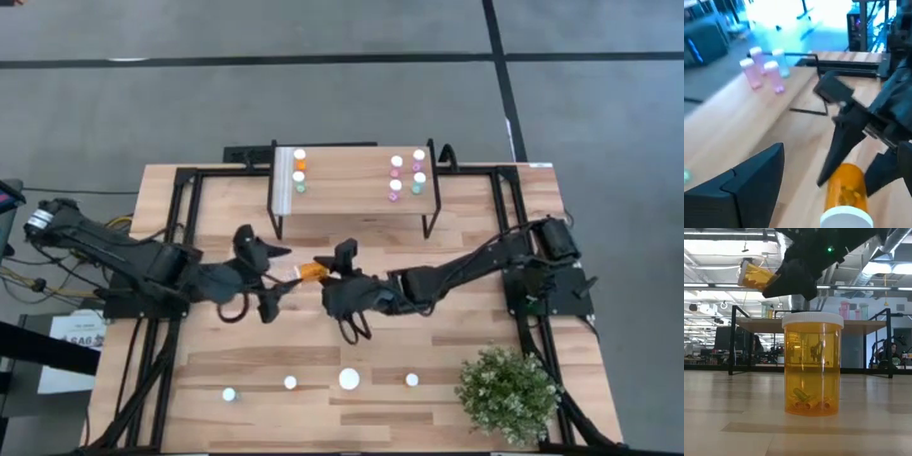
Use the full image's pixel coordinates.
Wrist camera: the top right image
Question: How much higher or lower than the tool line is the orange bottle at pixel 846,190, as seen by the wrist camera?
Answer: down 7.8 cm

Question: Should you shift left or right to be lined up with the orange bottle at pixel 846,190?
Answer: right

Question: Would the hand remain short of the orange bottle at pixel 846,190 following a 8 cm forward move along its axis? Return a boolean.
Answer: false

